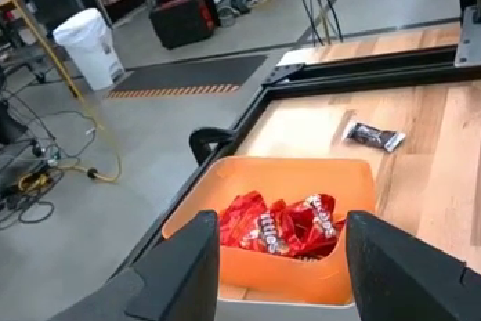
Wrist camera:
Physically, the white bin located at x=83, y=36 is about 2.0 ft in length.
The distance from the orange tray located at x=286, y=179 to the white bin located at x=83, y=36 is 12.4 ft.
When the orange tray and the white bin located at x=83, y=36 are compared by camera distance, the farther is the white bin.
The white bin located at x=83, y=36 has a width of 1.3 ft.
